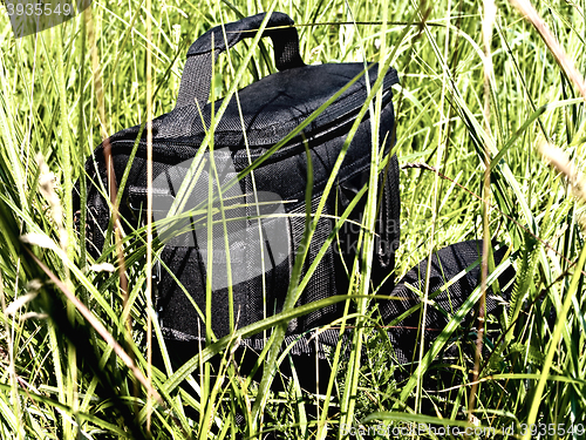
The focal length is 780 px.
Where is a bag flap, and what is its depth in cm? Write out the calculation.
Position in the image: (279, 106)
Edges: (157, 136), (396, 78)
Span in the image = √((396 - 157)² + (136 - 78)²) = 246 px
Physical span ≈ 19.0 cm
Distance from the camera = focal length · physical span / span in the image = 780 · 19.0 / 246 = 60.2 cm
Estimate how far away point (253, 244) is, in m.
0.56
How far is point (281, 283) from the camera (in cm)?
59.1
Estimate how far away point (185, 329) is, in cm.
58.4
